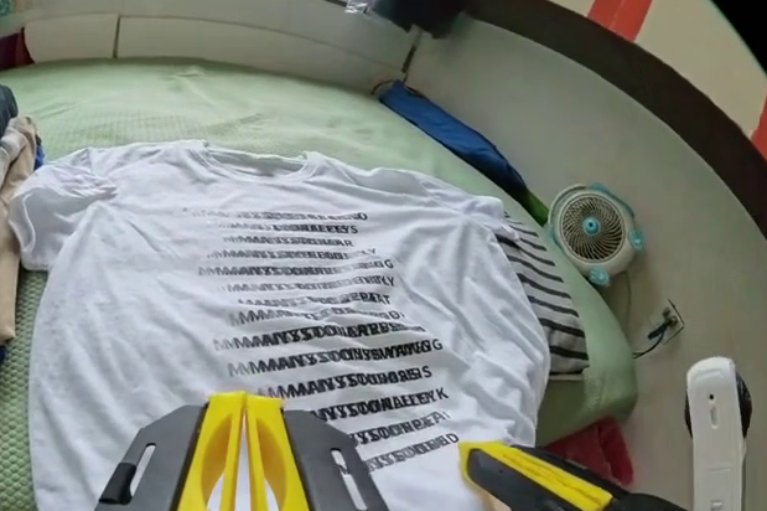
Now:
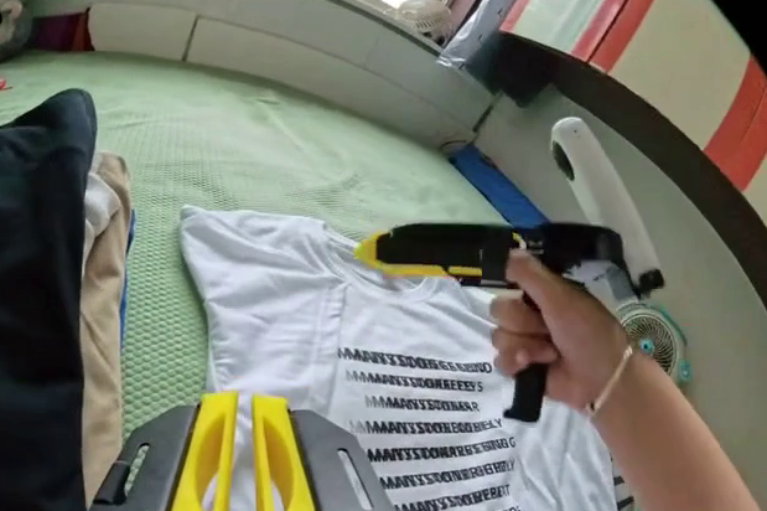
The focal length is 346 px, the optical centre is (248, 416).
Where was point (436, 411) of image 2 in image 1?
[301, 244]
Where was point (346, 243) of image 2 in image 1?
[228, 152]
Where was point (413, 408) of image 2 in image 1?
[275, 242]
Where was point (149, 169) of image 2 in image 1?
[68, 134]
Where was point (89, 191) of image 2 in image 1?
[6, 136]
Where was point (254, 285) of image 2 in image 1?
[137, 184]
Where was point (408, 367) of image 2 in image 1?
[273, 219]
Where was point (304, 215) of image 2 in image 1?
[189, 139]
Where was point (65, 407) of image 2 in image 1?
out of view
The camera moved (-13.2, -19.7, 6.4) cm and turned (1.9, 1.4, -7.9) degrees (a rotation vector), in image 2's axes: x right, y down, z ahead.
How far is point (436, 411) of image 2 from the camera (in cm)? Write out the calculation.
In image 1: (301, 244)
Lens distortion: too large to triangulate
Estimated depth ≈ 37.2 cm
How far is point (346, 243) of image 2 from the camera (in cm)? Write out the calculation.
In image 1: (228, 152)
Lens distortion: too large to triangulate
Estimated depth ≈ 46.3 cm
